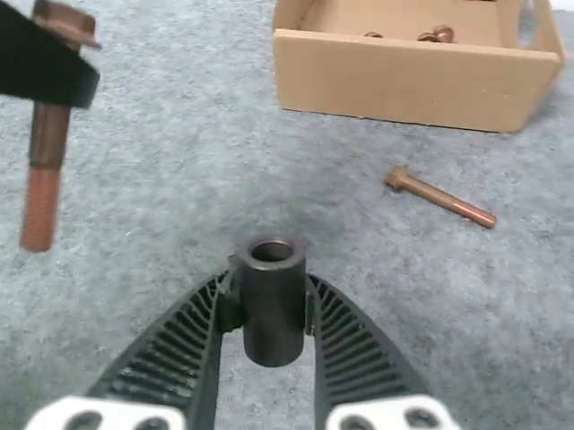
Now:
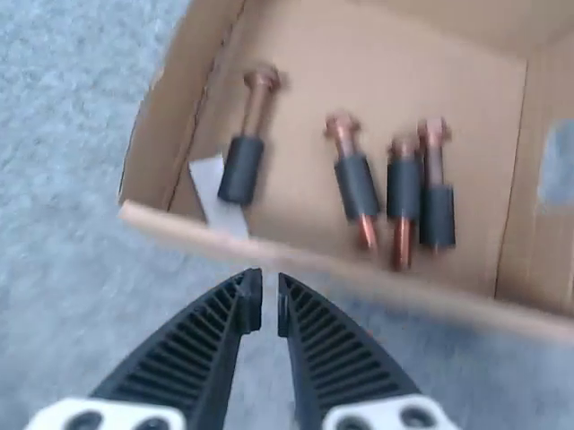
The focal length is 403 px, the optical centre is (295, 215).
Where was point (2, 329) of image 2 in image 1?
[196, 153]
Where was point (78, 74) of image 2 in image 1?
[226, 44]
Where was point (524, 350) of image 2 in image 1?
[545, 143]
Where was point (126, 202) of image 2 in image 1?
[276, 29]
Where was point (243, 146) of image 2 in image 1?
hidden
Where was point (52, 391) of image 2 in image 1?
[229, 181]
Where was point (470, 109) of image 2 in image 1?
[467, 32]
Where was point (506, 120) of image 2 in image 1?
[494, 34]
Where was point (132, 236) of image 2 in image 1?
[266, 108]
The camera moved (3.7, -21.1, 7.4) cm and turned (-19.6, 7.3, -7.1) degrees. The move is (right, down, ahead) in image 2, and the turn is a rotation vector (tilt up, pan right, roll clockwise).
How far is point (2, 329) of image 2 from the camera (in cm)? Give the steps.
Match in image 1: (196, 153)
Lens distortion: small
Corrected for the turn = (196, 153) rotated by (19.6, -7.3, 7.1) degrees = (141, -27)
Parallax in y = -27 - 329 = -356 px
Pixels from centre = -27 - 215 = -242 px
Depth = (focal length × move down - pixels from centre × move ahead) / parallax = (403 × (-21.1) - (-242) × 7.4) / (-356) = (-8503.3 - (-1790.8)) / (-356) = -6712.5 / (-356) = 18.9 cm
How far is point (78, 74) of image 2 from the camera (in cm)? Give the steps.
Match in image 1: (226, 44)
Lens distortion: small
Corrected for the turn = (226, 44) rotated by (19.6, -7.3, 7.1) degrees = (184, -180)
Parallax in y = -180 - 74 = -254 px
Pixels from centre = -180 - 215 = -395 px
Depth = (focal length × move down - pixels from centre × move ahead) / parallax = (403 × (-21.1) - (-395) × 7.4) / (-254) = (-8503.3 - (-2923)) / (-254) = -5580.3 / (-254) = 22.0 cm
